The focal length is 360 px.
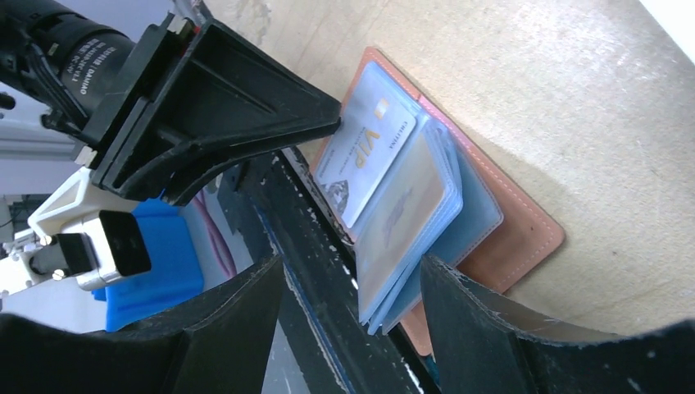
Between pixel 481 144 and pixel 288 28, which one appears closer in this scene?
pixel 481 144

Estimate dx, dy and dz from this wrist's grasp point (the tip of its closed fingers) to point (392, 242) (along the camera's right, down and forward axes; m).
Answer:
(0.020, -0.007, 0.024)

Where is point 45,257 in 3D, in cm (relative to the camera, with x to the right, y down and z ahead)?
(-15.9, 2.8, 18.1)

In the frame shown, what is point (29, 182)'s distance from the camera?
74.5cm

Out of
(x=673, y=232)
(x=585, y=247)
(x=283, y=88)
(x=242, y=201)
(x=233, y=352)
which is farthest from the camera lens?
(x=242, y=201)

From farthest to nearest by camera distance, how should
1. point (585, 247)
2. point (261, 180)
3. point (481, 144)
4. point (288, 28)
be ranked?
point (261, 180)
point (288, 28)
point (481, 144)
point (585, 247)

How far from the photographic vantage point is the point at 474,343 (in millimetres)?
79

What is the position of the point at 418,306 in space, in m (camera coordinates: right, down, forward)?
(0.037, 0.060, 0.204)

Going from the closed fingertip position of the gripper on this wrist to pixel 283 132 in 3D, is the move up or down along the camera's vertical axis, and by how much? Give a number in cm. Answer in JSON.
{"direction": "up", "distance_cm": 6.4}

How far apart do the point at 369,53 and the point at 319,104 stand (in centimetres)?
5.8

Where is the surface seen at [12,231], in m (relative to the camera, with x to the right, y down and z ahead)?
(-0.919, 0.080, 0.946)

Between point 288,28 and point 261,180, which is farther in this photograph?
point 261,180

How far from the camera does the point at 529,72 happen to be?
0.152 meters

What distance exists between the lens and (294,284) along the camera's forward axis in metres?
0.299

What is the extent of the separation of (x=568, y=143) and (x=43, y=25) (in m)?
0.263

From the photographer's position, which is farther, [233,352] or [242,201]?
[242,201]

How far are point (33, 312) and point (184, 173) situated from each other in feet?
9.793

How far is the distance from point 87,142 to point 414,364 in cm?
21.0

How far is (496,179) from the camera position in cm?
16.4

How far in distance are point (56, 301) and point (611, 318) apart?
316.0 centimetres

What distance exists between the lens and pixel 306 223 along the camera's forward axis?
28.9 cm

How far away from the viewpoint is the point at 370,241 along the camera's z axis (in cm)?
20.3

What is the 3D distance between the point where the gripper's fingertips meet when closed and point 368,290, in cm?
3.7

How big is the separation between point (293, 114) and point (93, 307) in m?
2.951

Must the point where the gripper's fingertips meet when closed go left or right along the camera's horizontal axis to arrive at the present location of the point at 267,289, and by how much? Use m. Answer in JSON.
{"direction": "left", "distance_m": 0.027}

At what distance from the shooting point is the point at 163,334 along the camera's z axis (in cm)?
6.0

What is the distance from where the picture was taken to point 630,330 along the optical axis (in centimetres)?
12.8
